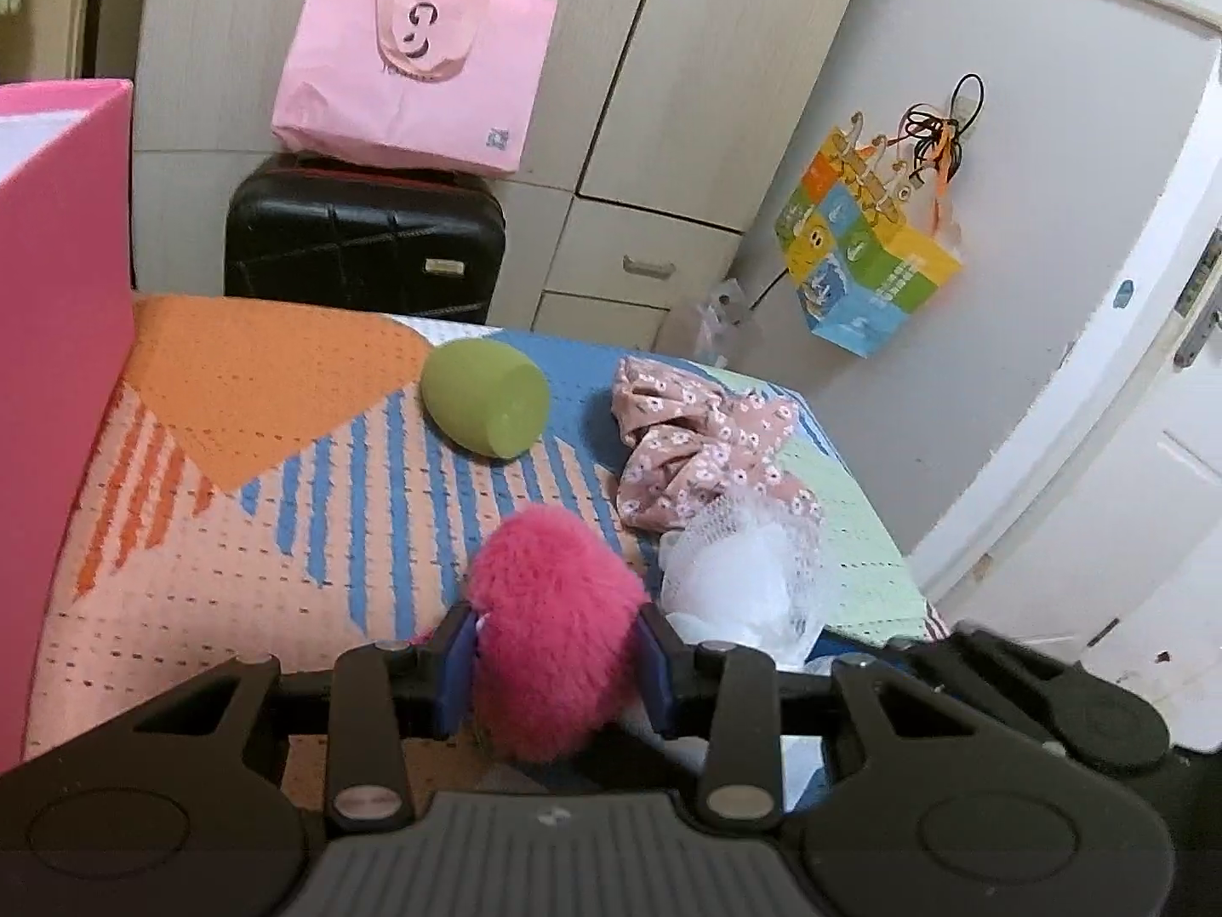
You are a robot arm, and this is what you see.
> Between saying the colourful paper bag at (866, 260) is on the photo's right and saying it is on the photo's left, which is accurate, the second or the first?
The first
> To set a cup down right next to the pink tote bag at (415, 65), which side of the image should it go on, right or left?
Left
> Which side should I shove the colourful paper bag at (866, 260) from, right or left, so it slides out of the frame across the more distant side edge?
Right
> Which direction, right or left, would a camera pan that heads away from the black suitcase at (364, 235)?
Right
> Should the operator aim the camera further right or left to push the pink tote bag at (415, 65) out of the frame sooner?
Right
